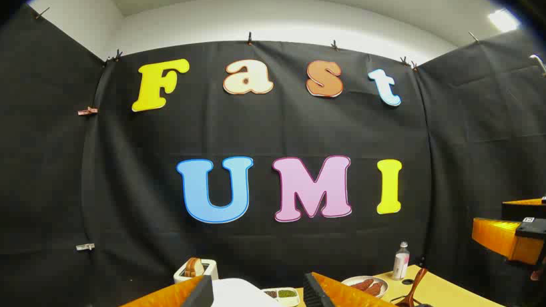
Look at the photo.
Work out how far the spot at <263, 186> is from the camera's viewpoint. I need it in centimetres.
That's 88.1 cm.
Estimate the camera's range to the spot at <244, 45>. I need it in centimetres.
Looks like 102.4 cm.
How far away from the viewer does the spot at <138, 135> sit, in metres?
0.843 m, roughly.
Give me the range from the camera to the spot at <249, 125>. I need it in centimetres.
93.1 cm from the camera.
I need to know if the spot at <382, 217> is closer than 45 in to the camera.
Yes
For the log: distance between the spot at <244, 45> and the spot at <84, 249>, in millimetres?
My estimate is 1391 mm.
